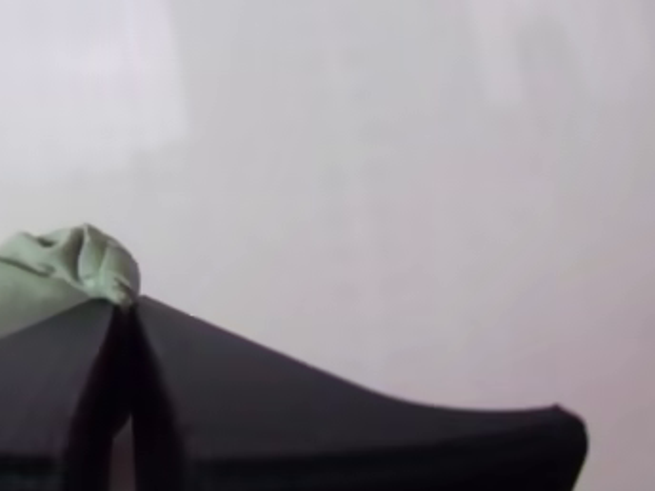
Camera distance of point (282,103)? Its depth is about 18.0 inches.
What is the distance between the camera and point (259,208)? The depth is 18.4 inches.
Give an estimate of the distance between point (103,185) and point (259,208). 4.5 inches or so.
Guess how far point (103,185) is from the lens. About 17.6 inches.
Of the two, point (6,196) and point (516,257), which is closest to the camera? It looks like point (6,196) is nearer.
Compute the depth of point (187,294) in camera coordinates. Roughly 18.4 inches from the viewpoint.
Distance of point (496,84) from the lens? The depth is 18.9 inches.
